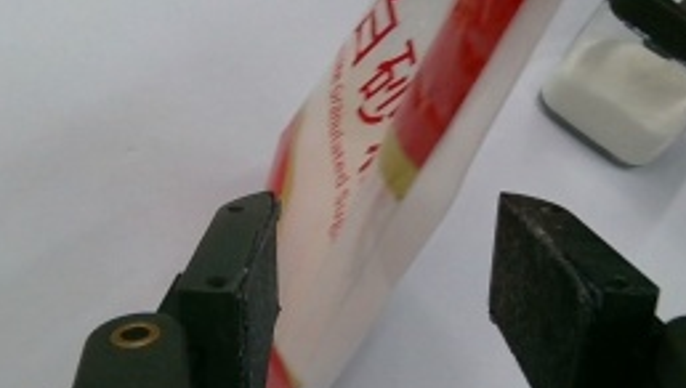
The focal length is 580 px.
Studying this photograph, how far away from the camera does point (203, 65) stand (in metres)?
0.282

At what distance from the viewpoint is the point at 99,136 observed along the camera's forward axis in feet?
0.794

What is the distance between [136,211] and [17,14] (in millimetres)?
124

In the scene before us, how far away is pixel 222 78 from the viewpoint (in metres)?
0.280

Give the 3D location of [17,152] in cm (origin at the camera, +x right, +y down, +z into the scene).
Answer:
(-13.0, -1.6, 22.8)

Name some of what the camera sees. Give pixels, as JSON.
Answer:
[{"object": "pouch", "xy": [405, 112]}]

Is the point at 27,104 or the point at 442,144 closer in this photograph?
the point at 442,144

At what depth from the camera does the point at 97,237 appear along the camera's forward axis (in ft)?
0.705

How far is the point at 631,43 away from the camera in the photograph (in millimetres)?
275

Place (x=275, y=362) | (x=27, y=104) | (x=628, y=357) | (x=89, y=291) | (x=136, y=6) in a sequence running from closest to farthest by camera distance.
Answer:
(x=628, y=357)
(x=275, y=362)
(x=89, y=291)
(x=27, y=104)
(x=136, y=6)

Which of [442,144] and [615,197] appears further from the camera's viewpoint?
[615,197]

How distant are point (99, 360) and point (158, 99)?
0.698 ft

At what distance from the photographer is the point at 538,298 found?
0.088 m

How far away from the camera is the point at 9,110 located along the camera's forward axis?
0.239m

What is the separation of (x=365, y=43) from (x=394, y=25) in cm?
1.2

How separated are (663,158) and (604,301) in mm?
304

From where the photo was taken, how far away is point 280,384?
14.7 centimetres

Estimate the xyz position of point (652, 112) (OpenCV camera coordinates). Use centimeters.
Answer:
(15.2, -3.9, 28.8)
